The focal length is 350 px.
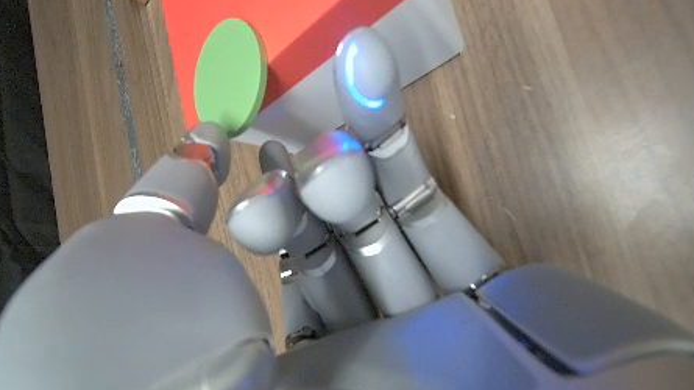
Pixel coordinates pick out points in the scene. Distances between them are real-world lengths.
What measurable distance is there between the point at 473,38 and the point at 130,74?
1.136 ft

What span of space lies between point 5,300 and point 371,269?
0.590 meters

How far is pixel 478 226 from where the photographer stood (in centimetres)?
17.1

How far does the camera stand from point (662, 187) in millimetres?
140

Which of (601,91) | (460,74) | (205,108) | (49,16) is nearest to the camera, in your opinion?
(205,108)

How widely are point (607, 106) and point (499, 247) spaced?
2.48 inches

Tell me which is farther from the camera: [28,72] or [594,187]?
[28,72]

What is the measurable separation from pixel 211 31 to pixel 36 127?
57.4 cm

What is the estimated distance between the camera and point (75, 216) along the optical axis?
0.447 metres

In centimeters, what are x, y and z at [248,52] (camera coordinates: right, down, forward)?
(-3.6, -4.6, 12.7)

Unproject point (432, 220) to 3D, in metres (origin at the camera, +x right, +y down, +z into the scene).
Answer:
(0.022, 0.007, 0.096)

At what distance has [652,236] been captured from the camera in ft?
0.460

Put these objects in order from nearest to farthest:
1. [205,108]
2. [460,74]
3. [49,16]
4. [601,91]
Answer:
1. [205,108]
2. [601,91]
3. [460,74]
4. [49,16]

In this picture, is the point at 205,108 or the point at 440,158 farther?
the point at 440,158

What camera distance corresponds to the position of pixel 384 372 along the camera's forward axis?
0.213 ft

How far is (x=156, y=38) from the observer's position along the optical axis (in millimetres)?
334

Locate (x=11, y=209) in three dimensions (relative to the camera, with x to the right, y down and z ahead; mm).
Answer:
(-490, 19, 457)

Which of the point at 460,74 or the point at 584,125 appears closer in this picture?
the point at 584,125

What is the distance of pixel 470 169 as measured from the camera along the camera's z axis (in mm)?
175

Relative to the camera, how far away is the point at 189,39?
15.7cm

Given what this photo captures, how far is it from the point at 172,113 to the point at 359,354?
1.030 feet

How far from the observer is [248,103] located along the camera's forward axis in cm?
12.0

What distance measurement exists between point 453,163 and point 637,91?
0.068m
